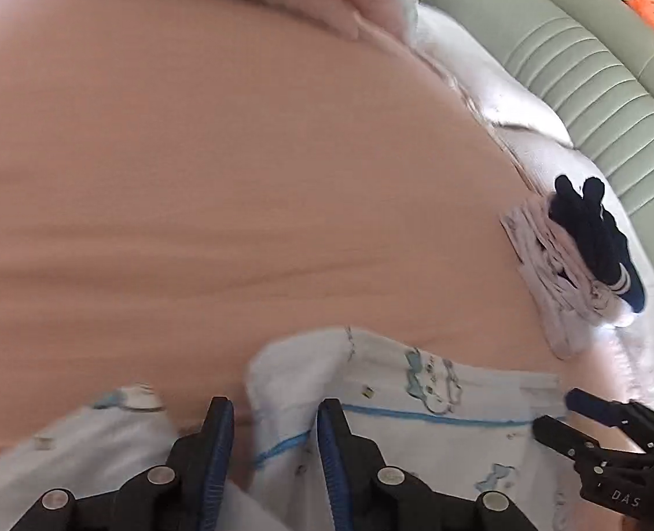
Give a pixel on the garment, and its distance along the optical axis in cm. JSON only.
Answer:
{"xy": [424, 429], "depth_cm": 15.6}

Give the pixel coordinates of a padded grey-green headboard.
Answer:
(585, 81)

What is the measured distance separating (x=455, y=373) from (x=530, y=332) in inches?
4.91

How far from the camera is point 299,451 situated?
0.114m

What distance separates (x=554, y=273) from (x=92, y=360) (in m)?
0.335

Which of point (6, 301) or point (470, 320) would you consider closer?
point (6, 301)

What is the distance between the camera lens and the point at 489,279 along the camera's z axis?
0.273 m

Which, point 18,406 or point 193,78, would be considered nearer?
point 18,406

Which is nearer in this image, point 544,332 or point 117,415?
point 117,415

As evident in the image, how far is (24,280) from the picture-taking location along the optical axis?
112 mm

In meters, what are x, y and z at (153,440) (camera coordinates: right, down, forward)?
(-0.055, 0.056, 0.095)

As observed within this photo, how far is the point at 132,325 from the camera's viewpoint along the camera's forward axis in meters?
0.127

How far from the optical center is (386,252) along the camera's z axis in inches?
8.79

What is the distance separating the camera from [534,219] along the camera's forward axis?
11.74 inches

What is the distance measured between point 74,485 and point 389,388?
0.133m

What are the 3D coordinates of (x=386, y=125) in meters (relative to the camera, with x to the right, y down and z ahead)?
(0.061, -0.137, 0.330)

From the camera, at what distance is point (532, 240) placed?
0.296 metres

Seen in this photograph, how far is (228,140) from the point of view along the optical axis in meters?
0.213

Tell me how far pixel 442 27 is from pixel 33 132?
998 millimetres
